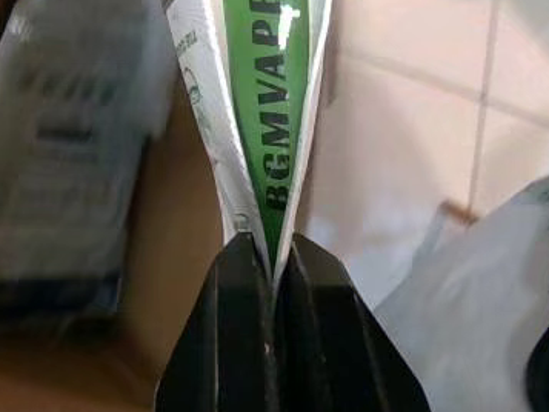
Is it the case that the crumpled grey-white printed packet @ (54, 140) is closer to the camera than pixel (502, 96)?
=> Yes
What's the 3D distance the crumpled grey-white printed packet @ (54, 140) to pixel (485, 23)?
=> The segment joining the crumpled grey-white printed packet @ (54, 140) and pixel (485, 23) has a length of 26 inches.
Estimate how far from the lens pixel (409, 85) is.
=> Pixel (409, 85) sits 34 inches from the camera.
Which is the far one, pixel (265, 46) or pixel (485, 23)?
=> For pixel (265, 46) versus pixel (485, 23), the deeper object is pixel (485, 23).
Does pixel (240, 8) lie farther from the camera than pixel (526, 9)?
=> No
